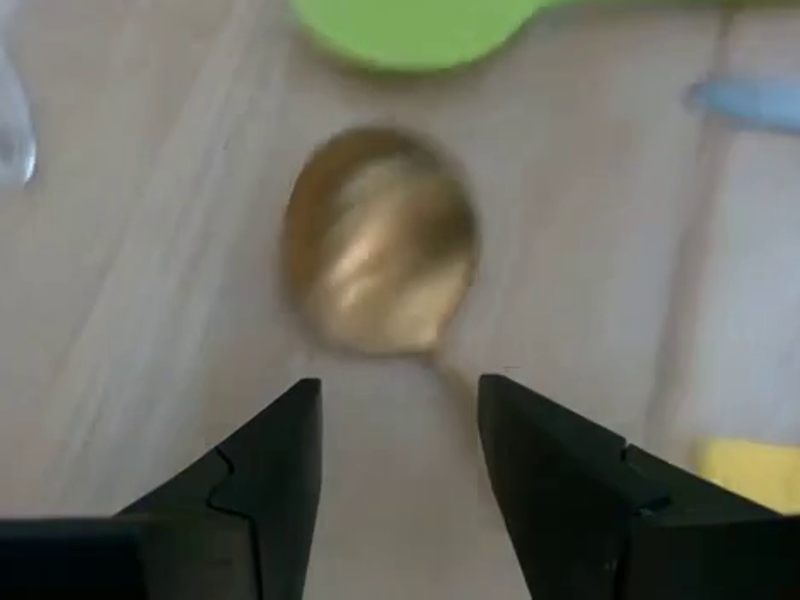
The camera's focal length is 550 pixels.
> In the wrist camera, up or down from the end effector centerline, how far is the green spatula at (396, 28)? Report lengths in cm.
7.3 cm up
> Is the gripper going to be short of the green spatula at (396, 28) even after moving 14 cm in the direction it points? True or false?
false
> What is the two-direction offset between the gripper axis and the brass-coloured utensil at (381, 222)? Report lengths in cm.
0.1 cm to the left, 2.6 cm up
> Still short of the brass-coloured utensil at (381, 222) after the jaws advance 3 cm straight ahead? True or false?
true
